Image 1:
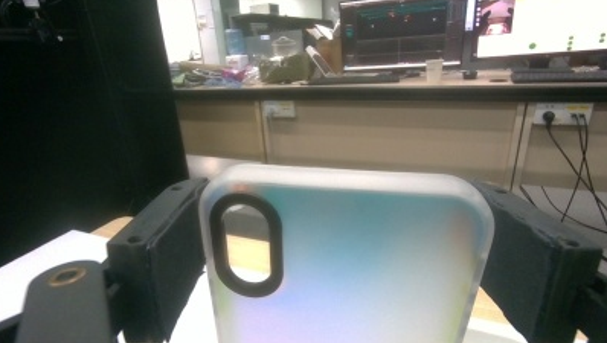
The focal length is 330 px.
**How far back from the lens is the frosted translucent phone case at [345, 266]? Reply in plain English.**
Depth: 0.08m.

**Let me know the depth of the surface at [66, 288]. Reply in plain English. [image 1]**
I'd estimate 0.06m.

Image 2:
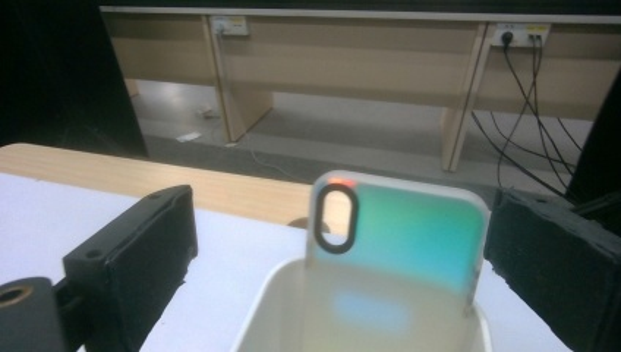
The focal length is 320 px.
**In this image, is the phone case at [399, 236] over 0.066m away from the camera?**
yes

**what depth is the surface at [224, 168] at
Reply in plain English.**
I'd say 1.65m.

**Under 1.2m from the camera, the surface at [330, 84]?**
no

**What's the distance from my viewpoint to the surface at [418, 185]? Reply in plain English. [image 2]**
Around 0.13m.

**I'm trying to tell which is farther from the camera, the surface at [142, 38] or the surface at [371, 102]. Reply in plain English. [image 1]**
The surface at [371, 102] is the farther one.

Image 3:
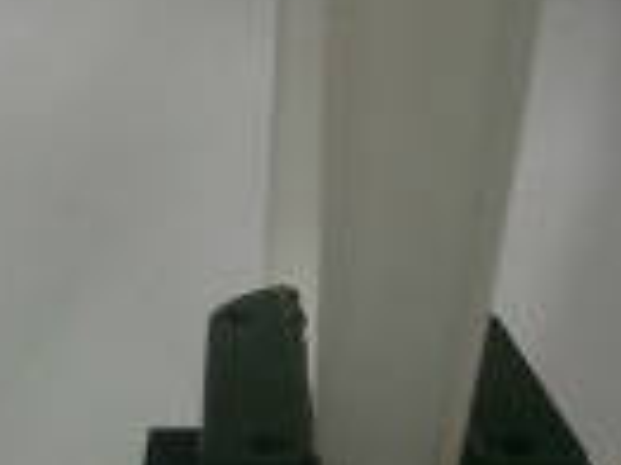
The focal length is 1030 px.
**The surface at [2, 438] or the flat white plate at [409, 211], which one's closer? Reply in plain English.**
Closer: the flat white plate at [409, 211]

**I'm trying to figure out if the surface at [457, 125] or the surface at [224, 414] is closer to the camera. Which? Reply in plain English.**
The nearer one is the surface at [457, 125].

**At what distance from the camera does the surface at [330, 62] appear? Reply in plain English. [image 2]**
That's 1.48m.

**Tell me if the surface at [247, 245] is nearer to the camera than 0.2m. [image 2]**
no

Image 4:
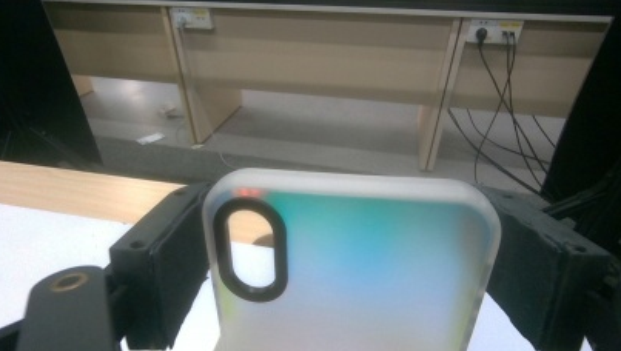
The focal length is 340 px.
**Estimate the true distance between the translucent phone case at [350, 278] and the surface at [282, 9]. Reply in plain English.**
I'd say 1.47m.

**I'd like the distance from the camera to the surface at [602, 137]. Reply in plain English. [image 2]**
The camera is 0.95m from the surface at [602, 137].

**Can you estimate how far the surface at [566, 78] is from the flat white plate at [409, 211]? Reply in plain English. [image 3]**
I get 0.21m.

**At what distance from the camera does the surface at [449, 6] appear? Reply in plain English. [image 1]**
1.62m.

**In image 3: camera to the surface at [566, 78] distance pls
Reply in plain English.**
I'd say 0.26m.

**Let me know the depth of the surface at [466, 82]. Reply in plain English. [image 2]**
It's about 1.33m away.

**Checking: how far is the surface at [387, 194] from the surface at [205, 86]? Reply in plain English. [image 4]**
Roughly 1.80m.

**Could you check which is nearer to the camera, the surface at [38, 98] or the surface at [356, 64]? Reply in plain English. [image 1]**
Pretty sure it's the surface at [38, 98].

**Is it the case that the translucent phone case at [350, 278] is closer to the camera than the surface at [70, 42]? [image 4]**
yes

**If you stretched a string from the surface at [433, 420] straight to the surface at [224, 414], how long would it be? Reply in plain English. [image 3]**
About 0.02m, straight-line.

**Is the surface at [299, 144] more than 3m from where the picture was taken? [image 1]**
no

